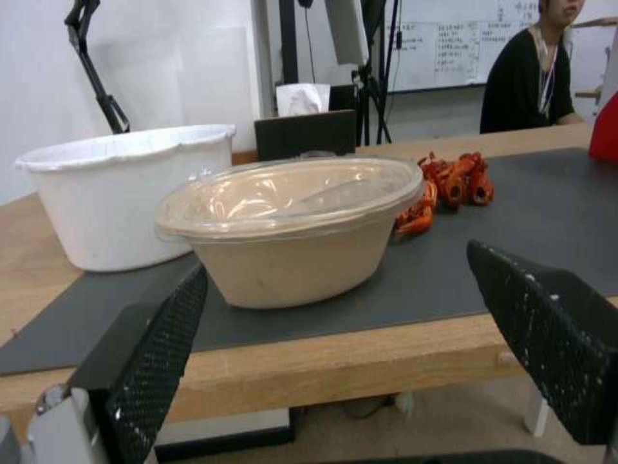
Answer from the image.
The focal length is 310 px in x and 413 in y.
**Question:** I'd like the distance from the camera to the point at [531, 204]. A rough figure will do. Tell me briefly.
**Answer:** Roughly 379 mm from the viewpoint.

**Question:** please estimate depth for the point at [413, 232]
A rough figure will do. Tell me briefly.
**Answer:** Roughly 329 mm from the viewpoint.

**Question:** Tell me which of the point at [580, 299] and the point at [185, 441] sits nearer to the lens. Tell me briefly.
**Answer:** It's the point at [580, 299].

**Question:** How long would a straight line from the point at [33, 267] to the point at [531, 204] be? A rough figure will do. Tell me briefly.
**Answer:** Just about 588 mm.

**Question:** depth from camera for the point at [251, 255]
A rough figure will do. Tell me briefly.
**Answer:** About 198 mm from the camera.

